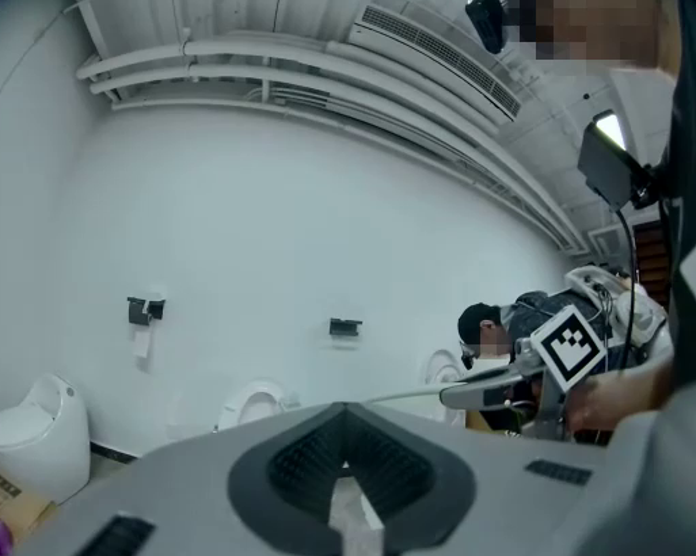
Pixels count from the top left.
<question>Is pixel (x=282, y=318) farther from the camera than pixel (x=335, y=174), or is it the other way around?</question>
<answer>pixel (x=335, y=174)</answer>
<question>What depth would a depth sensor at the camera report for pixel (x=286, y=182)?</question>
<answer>~127.7 centimeters</answer>
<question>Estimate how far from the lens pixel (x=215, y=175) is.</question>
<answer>~112.1 centimeters</answer>
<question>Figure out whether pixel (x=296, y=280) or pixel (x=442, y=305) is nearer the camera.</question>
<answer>pixel (x=296, y=280)</answer>
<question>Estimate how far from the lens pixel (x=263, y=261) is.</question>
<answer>~114.0 centimeters</answer>
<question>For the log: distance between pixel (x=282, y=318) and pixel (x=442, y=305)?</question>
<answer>~119.6 centimeters</answer>
